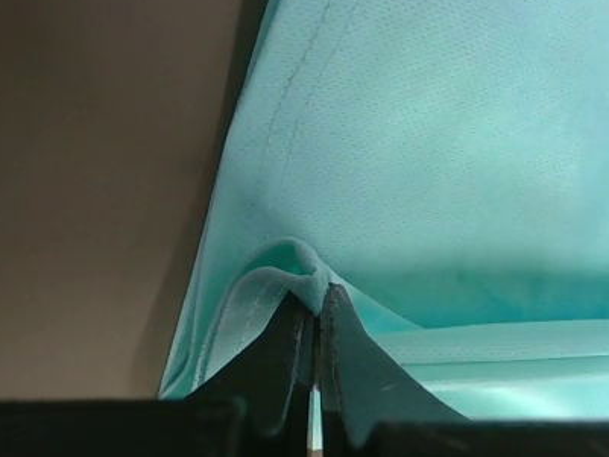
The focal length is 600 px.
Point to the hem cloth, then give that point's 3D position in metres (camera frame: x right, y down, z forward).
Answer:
[277, 272], at (-0.007, 0.011, 0.149)

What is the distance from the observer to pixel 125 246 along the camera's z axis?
143 millimetres

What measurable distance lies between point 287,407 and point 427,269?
0.113 metres

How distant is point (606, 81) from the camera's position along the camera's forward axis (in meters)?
0.173

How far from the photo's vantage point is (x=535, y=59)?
0.525ft

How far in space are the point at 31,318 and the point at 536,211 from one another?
14.7 cm

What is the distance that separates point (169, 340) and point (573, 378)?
0.150m

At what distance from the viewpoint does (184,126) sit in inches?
5.27

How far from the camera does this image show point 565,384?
217 mm

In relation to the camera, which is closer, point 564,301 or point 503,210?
point 503,210

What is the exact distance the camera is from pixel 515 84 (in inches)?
6.36

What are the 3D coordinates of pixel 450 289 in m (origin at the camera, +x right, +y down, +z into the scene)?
(0.046, 0.019, 0.187)

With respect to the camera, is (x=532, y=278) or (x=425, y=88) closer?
(x=425, y=88)

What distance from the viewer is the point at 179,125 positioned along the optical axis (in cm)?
13.3

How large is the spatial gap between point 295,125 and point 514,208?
0.258 ft

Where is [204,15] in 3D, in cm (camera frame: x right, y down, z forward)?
(-2.1, -4.5, 12.4)

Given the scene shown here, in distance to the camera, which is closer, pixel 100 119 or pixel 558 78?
pixel 100 119

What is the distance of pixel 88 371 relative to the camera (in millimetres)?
157
